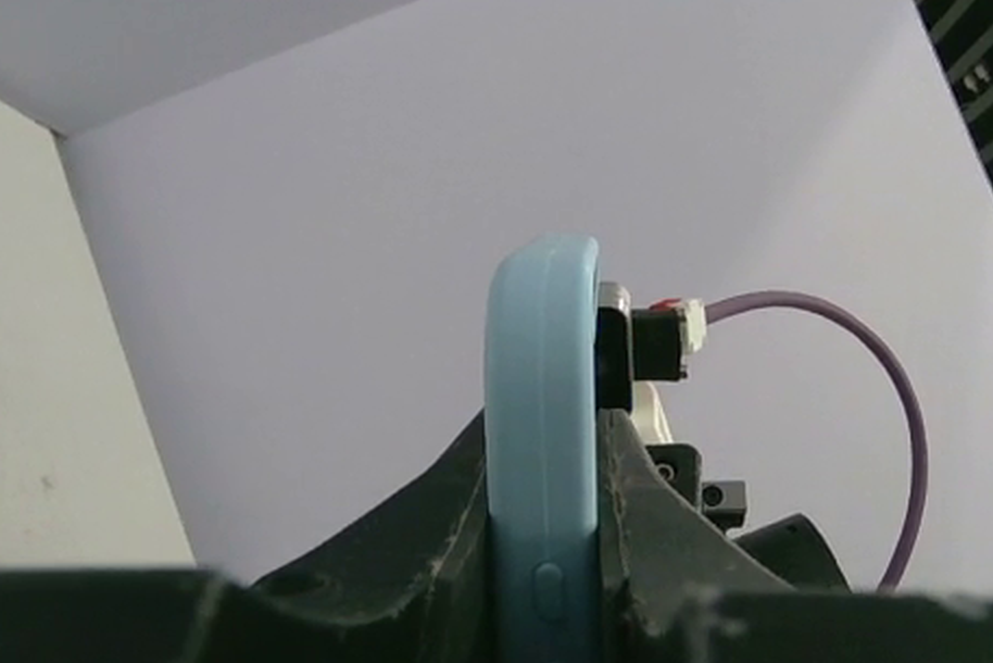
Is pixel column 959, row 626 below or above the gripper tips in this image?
Below
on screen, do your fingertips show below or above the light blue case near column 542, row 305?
Below
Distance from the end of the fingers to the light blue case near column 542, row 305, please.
Roughly 5.5 cm
